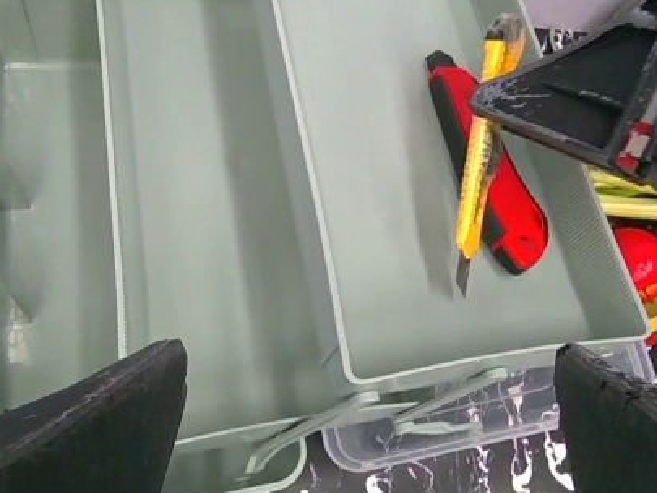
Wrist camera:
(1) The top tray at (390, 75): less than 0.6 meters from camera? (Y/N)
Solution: Y
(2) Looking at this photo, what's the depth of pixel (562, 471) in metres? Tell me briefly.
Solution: About 0.535 meters.
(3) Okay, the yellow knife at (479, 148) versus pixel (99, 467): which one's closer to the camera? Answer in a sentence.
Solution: It's pixel (99, 467).
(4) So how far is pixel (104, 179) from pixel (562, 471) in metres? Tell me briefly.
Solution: ~0.475 meters
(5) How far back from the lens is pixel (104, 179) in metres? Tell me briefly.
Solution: About 0.565 meters.
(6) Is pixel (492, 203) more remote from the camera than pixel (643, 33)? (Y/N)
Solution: Y
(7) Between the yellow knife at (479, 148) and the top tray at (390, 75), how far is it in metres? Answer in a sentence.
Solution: The distance is about 0.103 meters.
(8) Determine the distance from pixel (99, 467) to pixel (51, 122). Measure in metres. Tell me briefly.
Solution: Best guess: 0.535 meters.
